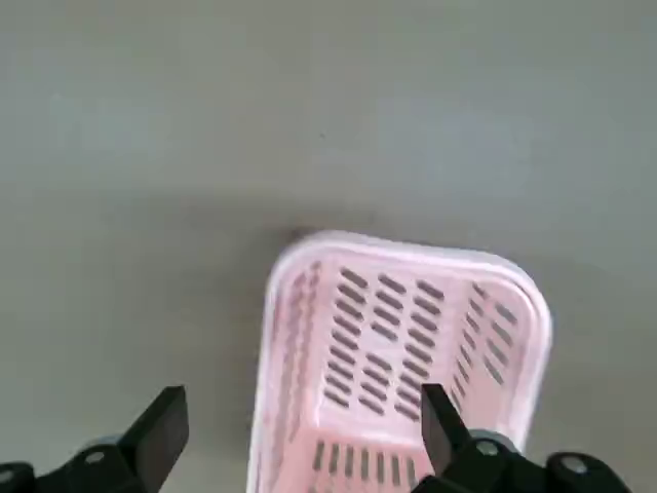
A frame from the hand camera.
Length of the straight line joining the basket at <400, 340> and the spot at pixel <485, 47>? Use centimetres. Reply in plain English.
=> Going straight from the basket at <400, 340> to the spot at pixel <485, 47> covers 31.0 cm.
How far do you reckon the spot at pixel <369, 341> is from the spot at pixel <313, 253>? Use centimetres. Reply in plain English.
=> Between the spot at pixel <369, 341> and the spot at pixel <313, 253>, the distance is 19.8 cm.
Estimate the distance between the camera and the basket at <400, 340>. Use centimetres. Reply in plain English.
=> The basket at <400, 340> lies at roughly 43.9 cm from the camera.
The spot at pixel <463, 242>: more than 70 cm from the lens or not?
=> No.
Depth reading at the spot at pixel <293, 383>? Use centimetres. Reply in plain English.
=> In this image, the depth of the spot at pixel <293, 383> is roughly 37.4 cm.
camera to the spot at pixel <313, 253> distance pls
Use centimetres. Reply in plain English.
=> The spot at pixel <313, 253> is at a depth of 28.1 cm.
